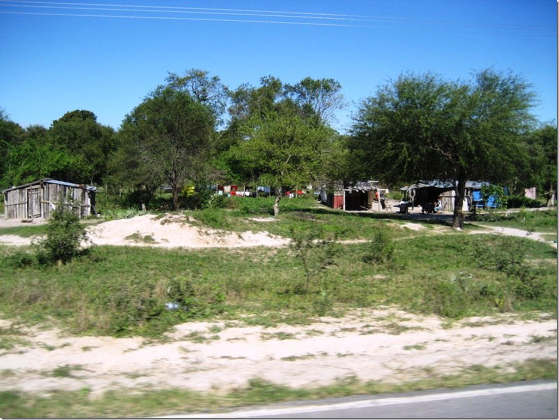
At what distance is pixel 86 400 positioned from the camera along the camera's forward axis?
5328 mm

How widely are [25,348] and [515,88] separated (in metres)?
31.7

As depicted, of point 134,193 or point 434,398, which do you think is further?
point 134,193

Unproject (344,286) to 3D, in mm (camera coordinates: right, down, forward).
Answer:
(1530, 1799, 11688)

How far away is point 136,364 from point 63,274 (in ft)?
24.9

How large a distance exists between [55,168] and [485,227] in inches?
1323

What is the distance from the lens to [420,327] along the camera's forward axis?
8.48m

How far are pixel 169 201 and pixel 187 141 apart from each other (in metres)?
5.44

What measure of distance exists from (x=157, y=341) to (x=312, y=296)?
3.99 meters

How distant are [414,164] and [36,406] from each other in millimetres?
28379

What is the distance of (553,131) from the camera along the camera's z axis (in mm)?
40531

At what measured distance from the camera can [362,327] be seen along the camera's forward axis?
8.44 m

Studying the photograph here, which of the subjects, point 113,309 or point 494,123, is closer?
point 113,309

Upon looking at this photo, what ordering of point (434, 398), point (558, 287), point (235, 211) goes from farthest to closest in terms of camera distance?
point (235, 211) → point (558, 287) → point (434, 398)

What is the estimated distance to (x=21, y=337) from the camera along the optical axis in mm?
7711

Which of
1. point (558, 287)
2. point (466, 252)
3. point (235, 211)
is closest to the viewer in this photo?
point (558, 287)

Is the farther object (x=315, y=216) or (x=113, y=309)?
(x=315, y=216)

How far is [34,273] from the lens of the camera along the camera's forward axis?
13.3 metres

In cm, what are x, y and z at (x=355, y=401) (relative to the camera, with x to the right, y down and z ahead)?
(81, 204, 529)

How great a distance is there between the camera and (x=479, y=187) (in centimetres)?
4762

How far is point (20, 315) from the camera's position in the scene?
886 cm

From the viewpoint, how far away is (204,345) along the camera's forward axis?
7.42m

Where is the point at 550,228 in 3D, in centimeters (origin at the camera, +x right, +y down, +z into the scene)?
(1688, 113, 3091)
